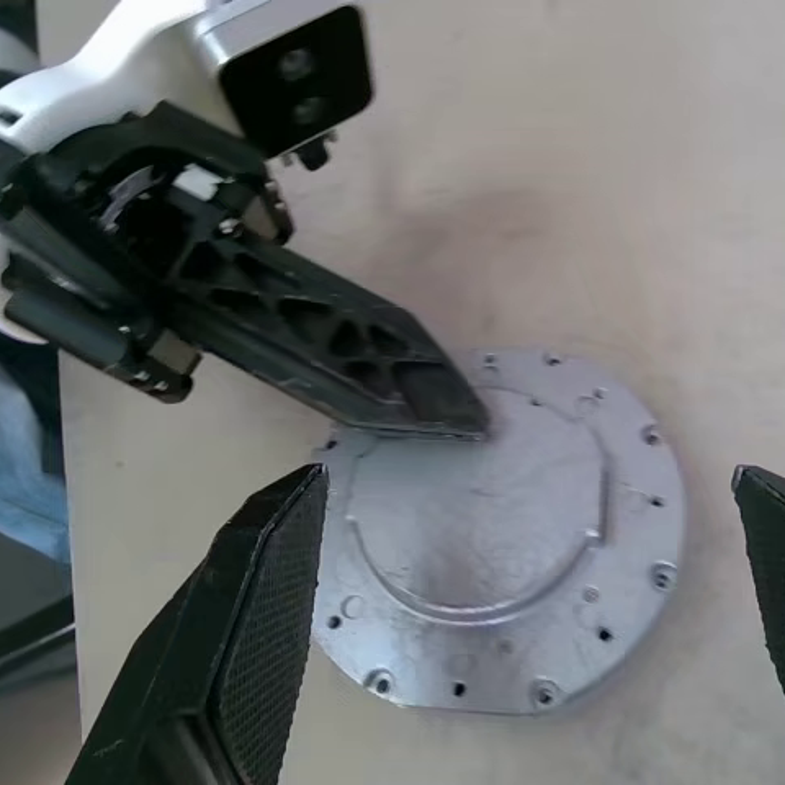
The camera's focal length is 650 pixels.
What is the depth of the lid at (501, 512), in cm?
14.5
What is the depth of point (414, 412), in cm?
13.5
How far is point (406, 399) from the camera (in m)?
0.134
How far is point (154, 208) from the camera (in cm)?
13.4
